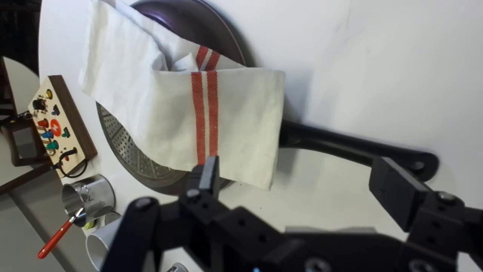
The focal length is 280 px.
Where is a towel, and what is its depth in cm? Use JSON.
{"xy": [243, 121], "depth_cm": 30.7}
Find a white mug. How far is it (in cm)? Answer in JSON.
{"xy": [105, 237], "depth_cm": 47.2}
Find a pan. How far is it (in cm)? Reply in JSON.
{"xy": [200, 28], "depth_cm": 35.3}
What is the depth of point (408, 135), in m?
0.276
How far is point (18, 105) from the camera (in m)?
1.420
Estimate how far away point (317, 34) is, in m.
0.299
